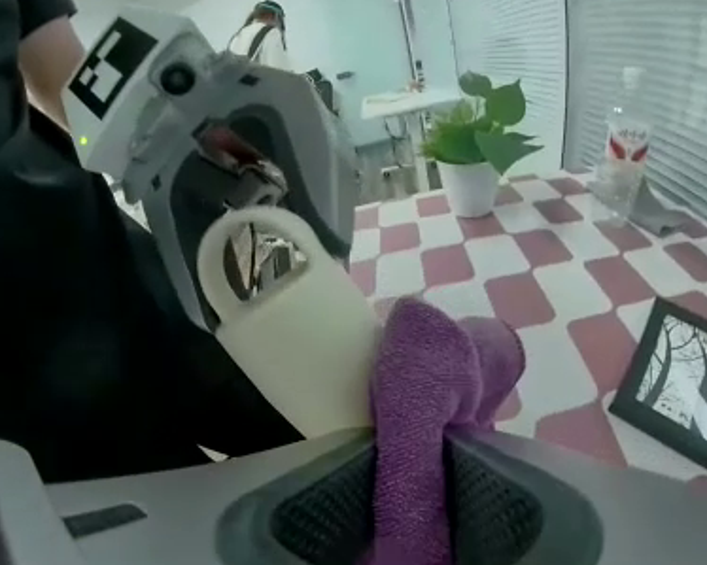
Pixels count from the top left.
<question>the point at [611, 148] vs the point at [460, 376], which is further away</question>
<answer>the point at [611, 148]</answer>
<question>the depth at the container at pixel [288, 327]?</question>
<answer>0.099 m</answer>
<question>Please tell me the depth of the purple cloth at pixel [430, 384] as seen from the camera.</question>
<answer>0.094 m</answer>
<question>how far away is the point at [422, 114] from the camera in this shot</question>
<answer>1.561 m</answer>
